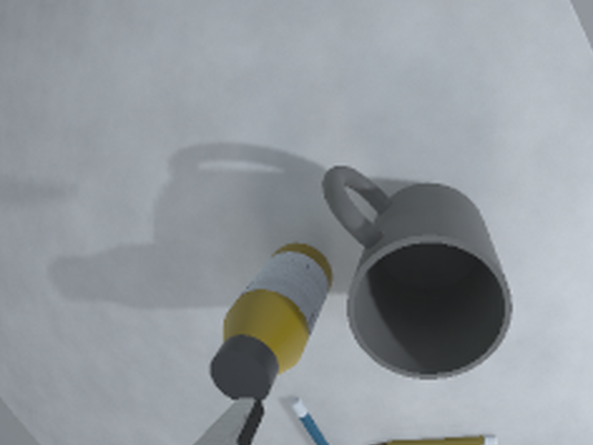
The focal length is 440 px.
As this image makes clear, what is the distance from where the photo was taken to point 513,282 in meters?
0.248

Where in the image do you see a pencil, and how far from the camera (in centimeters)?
(312,426), 32.0 centimeters

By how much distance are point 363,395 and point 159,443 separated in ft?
0.764

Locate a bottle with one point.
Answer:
(272, 323)

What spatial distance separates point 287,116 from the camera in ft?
0.842

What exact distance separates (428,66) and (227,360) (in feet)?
0.599

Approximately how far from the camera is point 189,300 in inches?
12.59

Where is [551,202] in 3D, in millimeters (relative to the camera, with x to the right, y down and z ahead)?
(148, -15, 226)

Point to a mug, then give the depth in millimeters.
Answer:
[420,285], 262 millimeters

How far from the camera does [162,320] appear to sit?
33.4cm

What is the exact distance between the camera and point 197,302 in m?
0.318

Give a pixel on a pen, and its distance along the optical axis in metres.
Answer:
(435, 443), 0.296 metres

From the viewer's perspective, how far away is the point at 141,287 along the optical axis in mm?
329

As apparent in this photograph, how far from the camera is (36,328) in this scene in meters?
0.390

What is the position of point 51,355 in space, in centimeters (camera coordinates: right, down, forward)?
(-26.3, 12.3, 39.8)

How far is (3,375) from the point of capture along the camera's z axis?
17.64 inches
